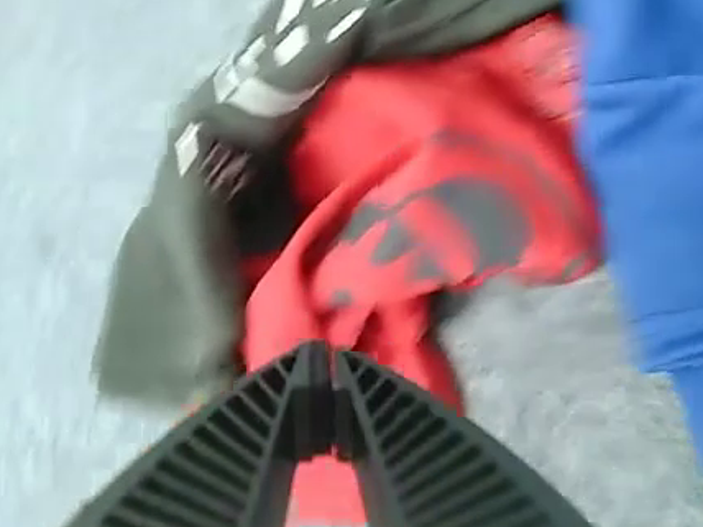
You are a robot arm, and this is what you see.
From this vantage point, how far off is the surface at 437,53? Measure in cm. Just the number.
27.5
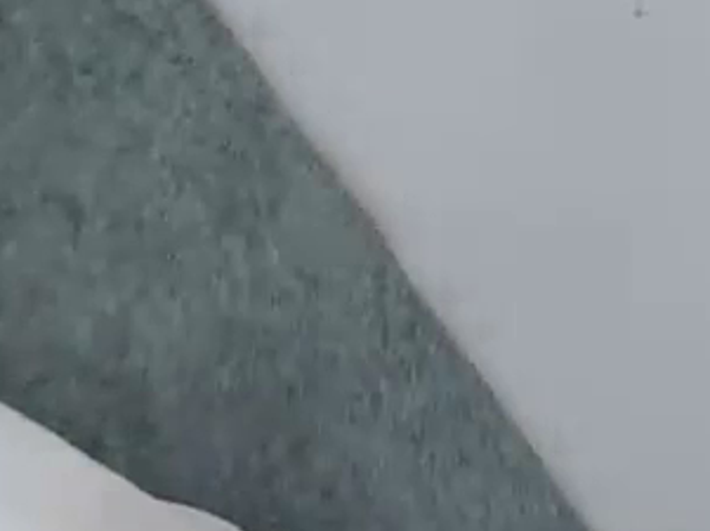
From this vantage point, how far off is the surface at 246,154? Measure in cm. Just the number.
36.9
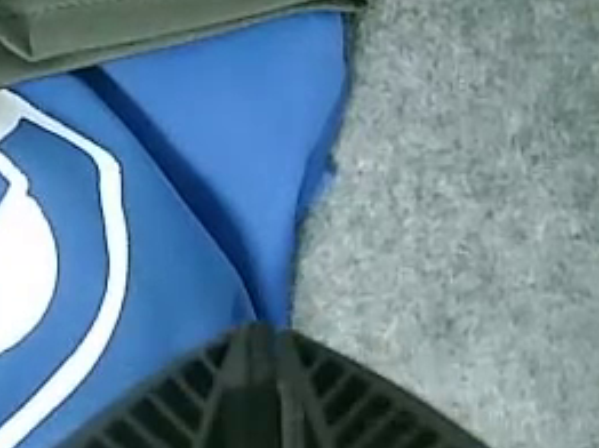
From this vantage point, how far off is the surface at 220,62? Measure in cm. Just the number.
23.4
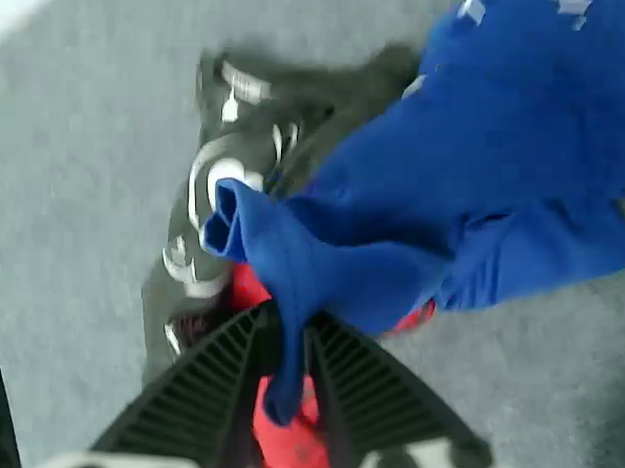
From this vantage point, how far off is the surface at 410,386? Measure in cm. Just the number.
9.4
